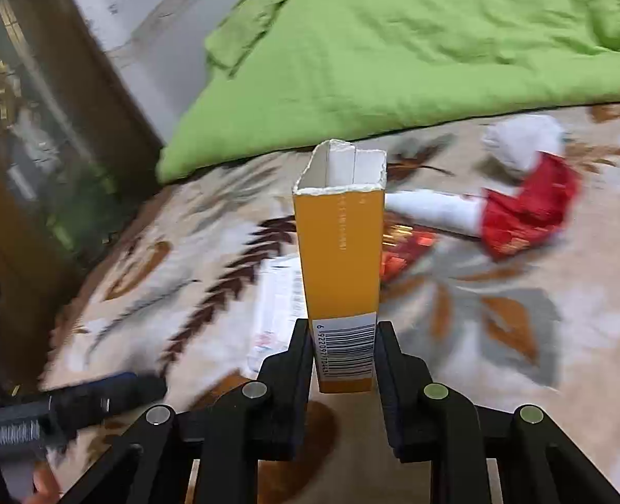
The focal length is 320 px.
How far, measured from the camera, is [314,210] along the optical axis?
0.081 metres

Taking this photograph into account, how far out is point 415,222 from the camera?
0.235 meters

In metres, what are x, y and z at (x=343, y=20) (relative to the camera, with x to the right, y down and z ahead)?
(0.046, -0.377, 0.420)

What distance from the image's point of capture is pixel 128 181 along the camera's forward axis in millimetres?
1006

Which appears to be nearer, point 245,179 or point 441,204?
point 441,204

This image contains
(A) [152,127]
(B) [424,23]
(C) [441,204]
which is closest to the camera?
(C) [441,204]

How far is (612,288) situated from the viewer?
0.123m

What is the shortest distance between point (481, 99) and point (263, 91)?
0.353 m

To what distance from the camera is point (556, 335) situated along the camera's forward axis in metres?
0.132

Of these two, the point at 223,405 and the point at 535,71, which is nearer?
the point at 223,405

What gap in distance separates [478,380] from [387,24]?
48.9cm

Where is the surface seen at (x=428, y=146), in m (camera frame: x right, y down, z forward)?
(0.135, -0.123, 0.338)

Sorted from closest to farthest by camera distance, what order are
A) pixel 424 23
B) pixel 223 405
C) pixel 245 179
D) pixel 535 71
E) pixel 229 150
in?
pixel 223 405 < pixel 535 71 < pixel 424 23 < pixel 245 179 < pixel 229 150

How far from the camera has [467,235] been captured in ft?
0.693

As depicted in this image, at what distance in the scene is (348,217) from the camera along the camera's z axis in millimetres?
82

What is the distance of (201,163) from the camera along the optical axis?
615mm

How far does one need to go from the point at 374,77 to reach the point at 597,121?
30.1cm

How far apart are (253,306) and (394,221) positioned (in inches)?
5.56

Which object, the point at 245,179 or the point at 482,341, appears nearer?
the point at 482,341

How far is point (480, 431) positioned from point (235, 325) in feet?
0.773

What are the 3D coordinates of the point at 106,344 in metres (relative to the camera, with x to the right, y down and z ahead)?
(-0.281, 0.125, 0.360)

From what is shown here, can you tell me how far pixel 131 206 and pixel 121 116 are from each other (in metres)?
0.347

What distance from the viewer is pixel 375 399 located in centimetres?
16.5
